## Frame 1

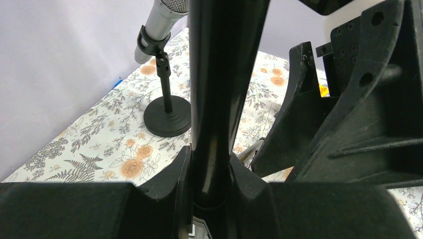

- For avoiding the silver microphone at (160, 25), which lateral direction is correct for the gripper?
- right
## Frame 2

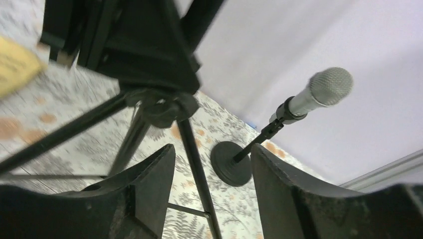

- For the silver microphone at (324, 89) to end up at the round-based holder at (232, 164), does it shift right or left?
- left
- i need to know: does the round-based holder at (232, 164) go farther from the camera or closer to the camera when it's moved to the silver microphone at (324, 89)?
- closer
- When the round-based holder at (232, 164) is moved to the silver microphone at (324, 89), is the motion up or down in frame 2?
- up
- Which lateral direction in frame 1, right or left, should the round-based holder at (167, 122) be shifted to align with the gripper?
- right
